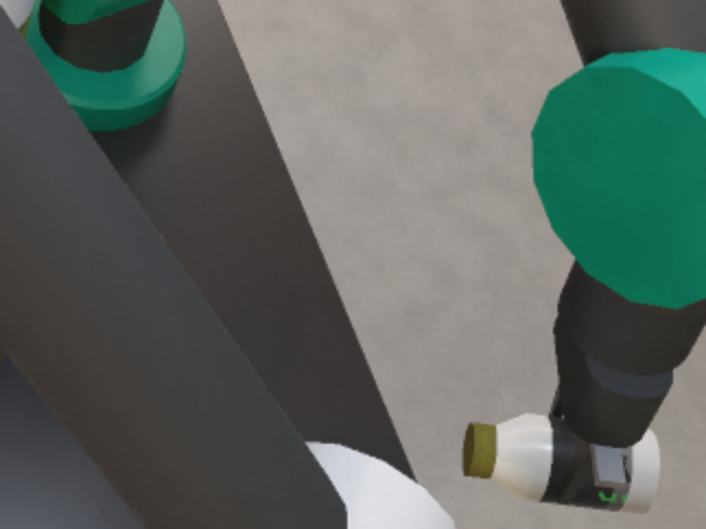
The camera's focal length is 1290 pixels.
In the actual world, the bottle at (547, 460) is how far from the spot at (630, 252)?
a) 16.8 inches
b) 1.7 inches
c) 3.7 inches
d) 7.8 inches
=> d
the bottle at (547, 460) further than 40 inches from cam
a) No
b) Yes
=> a
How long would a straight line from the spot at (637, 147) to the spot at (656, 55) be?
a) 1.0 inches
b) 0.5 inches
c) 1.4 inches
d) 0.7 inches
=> c
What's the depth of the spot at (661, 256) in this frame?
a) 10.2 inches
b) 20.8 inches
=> b
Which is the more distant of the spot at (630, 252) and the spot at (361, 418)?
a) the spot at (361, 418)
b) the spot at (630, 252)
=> a
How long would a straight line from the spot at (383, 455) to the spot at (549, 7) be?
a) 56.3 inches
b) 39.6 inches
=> a
